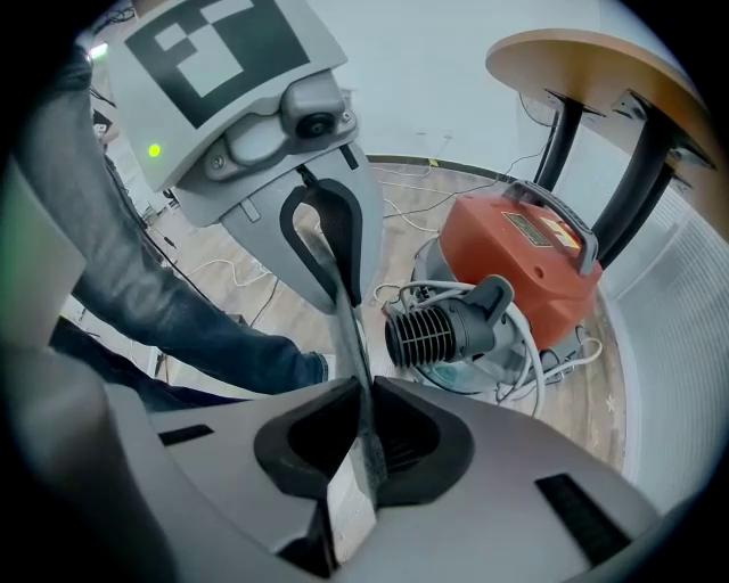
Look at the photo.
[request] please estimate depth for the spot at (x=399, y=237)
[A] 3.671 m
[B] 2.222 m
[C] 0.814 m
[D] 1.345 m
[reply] C
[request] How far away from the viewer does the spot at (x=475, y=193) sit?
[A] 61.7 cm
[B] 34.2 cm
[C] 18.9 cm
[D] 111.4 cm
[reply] D
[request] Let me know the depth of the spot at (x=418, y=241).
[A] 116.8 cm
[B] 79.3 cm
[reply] B
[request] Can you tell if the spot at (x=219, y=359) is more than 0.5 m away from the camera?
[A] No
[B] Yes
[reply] A
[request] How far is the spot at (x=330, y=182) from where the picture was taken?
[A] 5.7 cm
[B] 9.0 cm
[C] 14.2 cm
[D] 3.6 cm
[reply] B
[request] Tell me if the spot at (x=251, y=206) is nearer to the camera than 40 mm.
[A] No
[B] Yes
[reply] A
